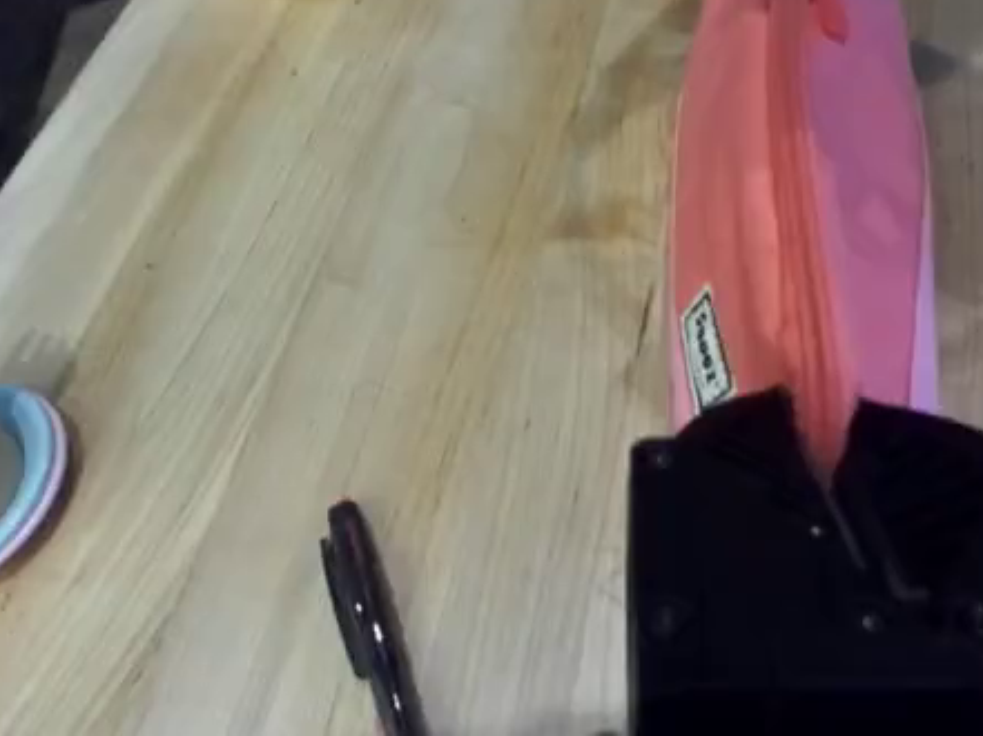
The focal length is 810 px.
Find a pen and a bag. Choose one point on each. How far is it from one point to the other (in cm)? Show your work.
Pen: at (362, 594), depth ≈ 25.2 cm
Bag: at (803, 277), depth ≈ 19.5 cm
Difference in the image plane ≈ 15.5 cm
Depth difference = 25.2 − 19.5 = 5.7 cm
Distance = √(difference in the image plane² + depth difference²) = √(15.5² + 5.7²) = 16.5 cm
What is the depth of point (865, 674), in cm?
9.8
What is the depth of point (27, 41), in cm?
184.7
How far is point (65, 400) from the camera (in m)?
0.31
